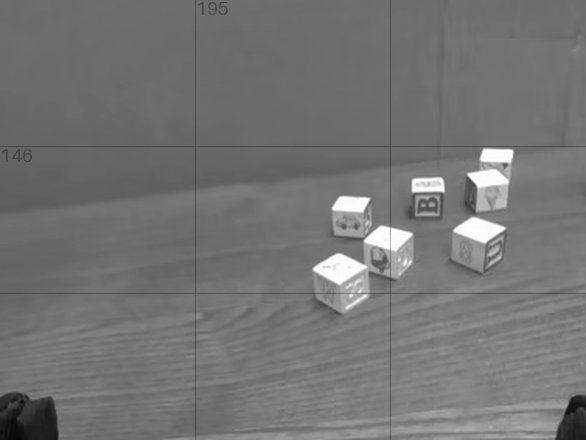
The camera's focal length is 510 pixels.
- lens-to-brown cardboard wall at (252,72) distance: 0.58 m
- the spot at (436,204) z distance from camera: 0.48 m
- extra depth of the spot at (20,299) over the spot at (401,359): 0.12 m
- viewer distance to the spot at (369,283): 0.41 m
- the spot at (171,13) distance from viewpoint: 0.56 m
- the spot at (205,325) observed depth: 0.39 m
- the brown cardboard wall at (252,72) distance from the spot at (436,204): 0.26 m
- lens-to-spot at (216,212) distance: 0.56 m
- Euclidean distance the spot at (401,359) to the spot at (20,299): 0.34 m
